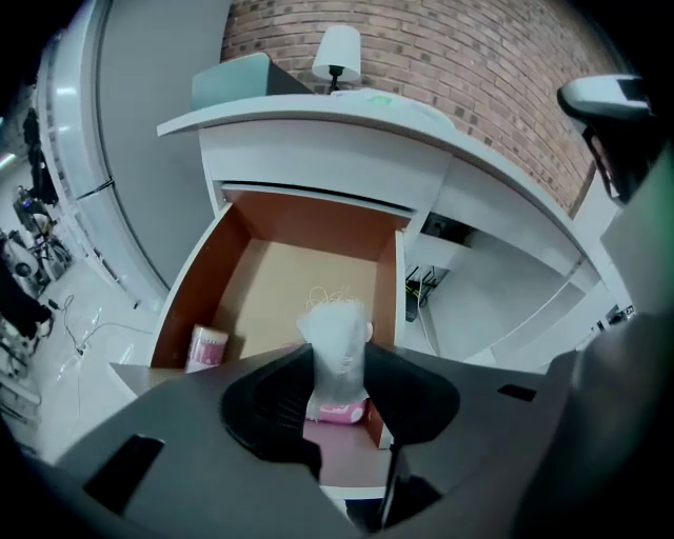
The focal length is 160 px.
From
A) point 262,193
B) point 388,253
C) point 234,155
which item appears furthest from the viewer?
point 388,253

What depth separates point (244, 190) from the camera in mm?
188

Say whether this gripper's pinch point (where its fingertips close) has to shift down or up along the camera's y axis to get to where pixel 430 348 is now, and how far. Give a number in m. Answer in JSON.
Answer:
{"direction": "down", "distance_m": 0.300}

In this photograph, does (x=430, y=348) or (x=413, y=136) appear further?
(x=430, y=348)

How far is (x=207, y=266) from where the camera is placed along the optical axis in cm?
19.3

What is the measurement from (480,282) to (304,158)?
61.8cm

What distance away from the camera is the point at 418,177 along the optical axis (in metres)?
0.137

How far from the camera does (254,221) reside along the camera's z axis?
0.800 ft

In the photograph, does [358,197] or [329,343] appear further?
[358,197]

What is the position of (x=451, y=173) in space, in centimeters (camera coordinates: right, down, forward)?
(11.9, -9.7, 13.0)

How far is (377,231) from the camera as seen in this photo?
8.52 inches

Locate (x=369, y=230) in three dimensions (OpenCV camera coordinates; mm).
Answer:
(45, -51, 217)

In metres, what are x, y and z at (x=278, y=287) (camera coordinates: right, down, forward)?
(-0.096, 0.036, 0.251)

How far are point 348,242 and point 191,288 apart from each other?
23.7 centimetres

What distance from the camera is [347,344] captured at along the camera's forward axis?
0.089 metres

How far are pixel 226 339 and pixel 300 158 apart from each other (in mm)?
253

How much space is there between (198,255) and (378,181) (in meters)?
0.238

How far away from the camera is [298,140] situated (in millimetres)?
128

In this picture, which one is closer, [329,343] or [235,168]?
[329,343]

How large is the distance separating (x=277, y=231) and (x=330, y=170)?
14.9 cm

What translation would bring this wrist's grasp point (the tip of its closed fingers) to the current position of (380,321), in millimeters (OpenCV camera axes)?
(50, 21, 91)

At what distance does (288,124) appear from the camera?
0.382 ft

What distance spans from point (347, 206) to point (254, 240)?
0.200 metres

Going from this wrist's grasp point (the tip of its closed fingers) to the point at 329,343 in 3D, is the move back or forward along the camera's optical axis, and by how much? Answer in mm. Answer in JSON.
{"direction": "back", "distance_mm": 20}

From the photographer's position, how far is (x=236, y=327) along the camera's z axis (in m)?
0.215

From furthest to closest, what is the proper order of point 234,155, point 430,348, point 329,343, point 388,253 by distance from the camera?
point 430,348 > point 388,253 > point 234,155 > point 329,343

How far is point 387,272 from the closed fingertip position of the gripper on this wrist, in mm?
131
